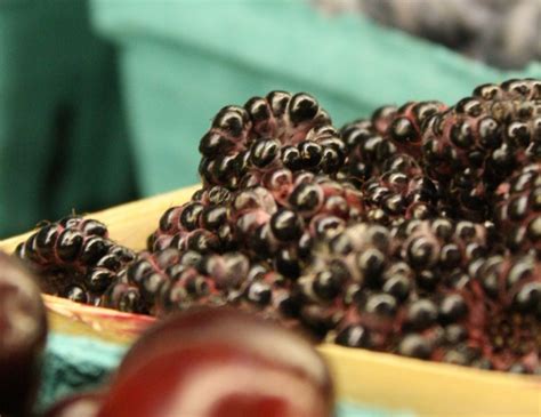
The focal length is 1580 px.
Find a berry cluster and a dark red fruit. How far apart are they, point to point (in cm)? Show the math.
Berry cluster: at (74, 258), depth ≈ 22.6 cm
Dark red fruit: at (269, 139), depth ≈ 22.1 cm
Difference in the image plane ≈ 3.3 cm
Depth difference = 22.6 - 22.1 = 0.5 cm
Total distance = √(difference in the image plane² + depth difference²) = √(3.3² + 0.5²) = 3.3 cm
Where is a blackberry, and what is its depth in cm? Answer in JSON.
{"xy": [394, 287], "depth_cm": 19.6}
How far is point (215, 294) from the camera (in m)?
0.201
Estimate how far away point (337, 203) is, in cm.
20.6
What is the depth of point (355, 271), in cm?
19.7
